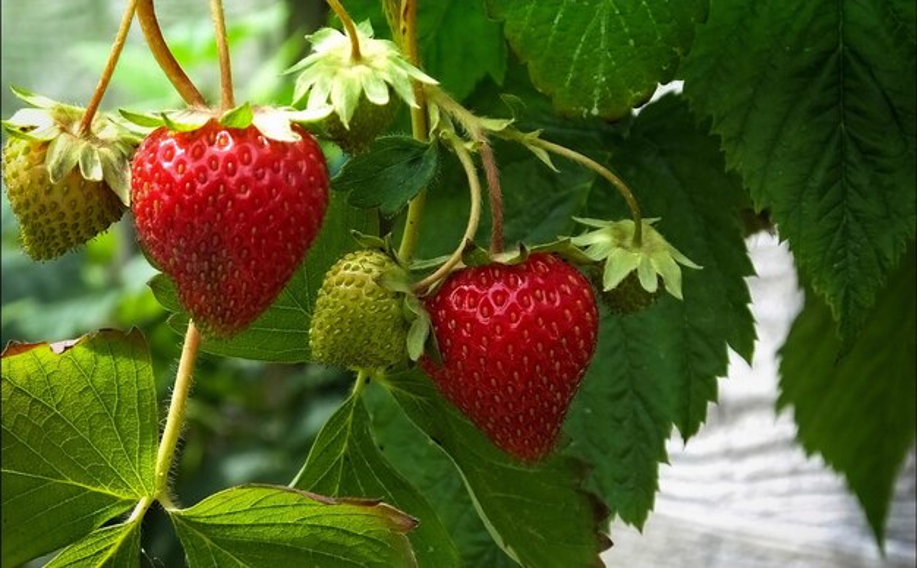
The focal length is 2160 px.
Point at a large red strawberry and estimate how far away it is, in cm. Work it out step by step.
Pixel: (227, 215)
Edge pixels: (224, 335), (230, 128)
Size in the image = √((230 − 224)² + (335 − 128)²) = 207 px
Actual size ≈ 3.5 cm
Depth = focal length × actual size ÷ size in the image = 2160 × 3.5 ÷ 207 = 36.5 cm
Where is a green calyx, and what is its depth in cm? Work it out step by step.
Pixel: (230, 119)
Edge pixels: (122, 114), (325, 116)
Size in the image = √((325 − 122)² + (116 − 114)²) = 203 px
Actual size ≈ 3.4 cm
Depth = focal length × actual size ÷ size in the image = 2160 × 3.4 ÷ 203 = 36.2 cm
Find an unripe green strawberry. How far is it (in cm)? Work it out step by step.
Pixel: (359, 315)
Edge pixels: (356, 369), (364, 251)
Size in the image = √((364 − 356)² + (369 − 251)²) = 118 px
Actual size ≈ 2.0 cm
Depth = focal length × actual size ÷ size in the image = 2160 × 2.0 ÷ 118 = 36.6 cm
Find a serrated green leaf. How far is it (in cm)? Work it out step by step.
Pixel: (857, 391)
Edge pixels: (878, 540), (913, 242)
Size in the image = √((913 − 878)² + (540 − 242)²) = 300 px
Actual size ≈ 7.7 cm
Depth = focal length × actual size ÷ size in the image = 2160 × 7.7 ÷ 300 = 55.4 cm
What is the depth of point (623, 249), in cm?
39.1
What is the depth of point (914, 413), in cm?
55.8
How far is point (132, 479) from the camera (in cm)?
39.6
